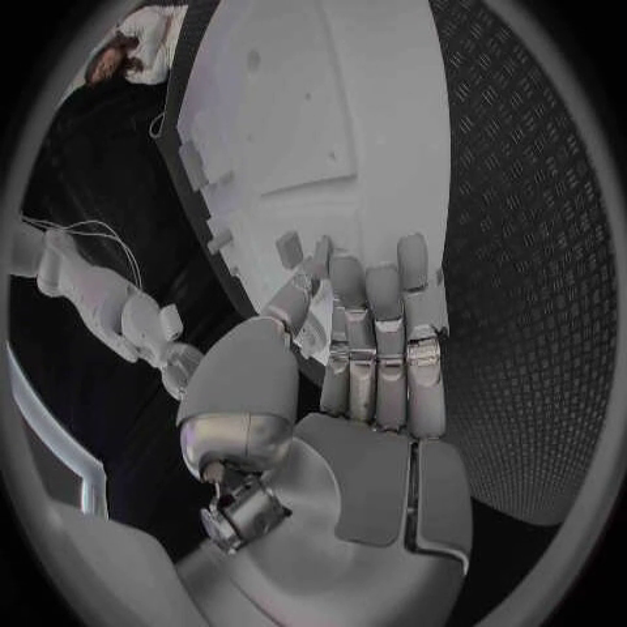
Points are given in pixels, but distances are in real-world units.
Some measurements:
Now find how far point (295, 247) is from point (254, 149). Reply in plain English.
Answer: The distance from point (254, 149) to point (295, 247) is 7.7 cm.
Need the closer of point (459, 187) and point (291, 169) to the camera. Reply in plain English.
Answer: From the camera's viewpoint, the closer of point (459, 187) and point (291, 169) is point (459, 187).
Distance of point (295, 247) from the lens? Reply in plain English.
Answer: The depth of point (295, 247) is 14.4 cm.
